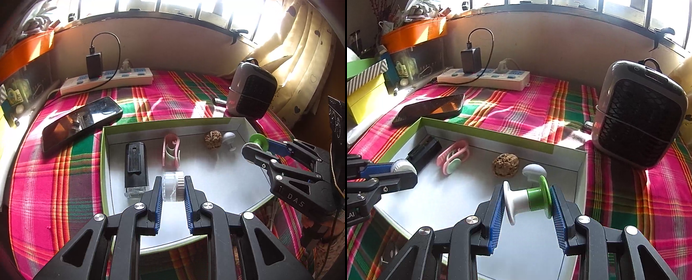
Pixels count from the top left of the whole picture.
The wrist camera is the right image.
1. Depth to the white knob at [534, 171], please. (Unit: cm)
Around 16.0 cm
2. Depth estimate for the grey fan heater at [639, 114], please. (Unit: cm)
Around 14.6 cm
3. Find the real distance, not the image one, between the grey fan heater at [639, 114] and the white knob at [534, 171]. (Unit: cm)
Around 13.7 cm
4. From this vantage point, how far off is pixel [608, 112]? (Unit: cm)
Around 17.1 cm
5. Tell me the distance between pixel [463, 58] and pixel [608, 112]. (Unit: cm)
Around 35.9 cm
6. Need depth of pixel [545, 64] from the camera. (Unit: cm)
Around 44.0 cm
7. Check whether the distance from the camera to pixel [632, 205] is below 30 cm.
Yes
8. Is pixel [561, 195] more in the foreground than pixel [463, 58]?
Yes
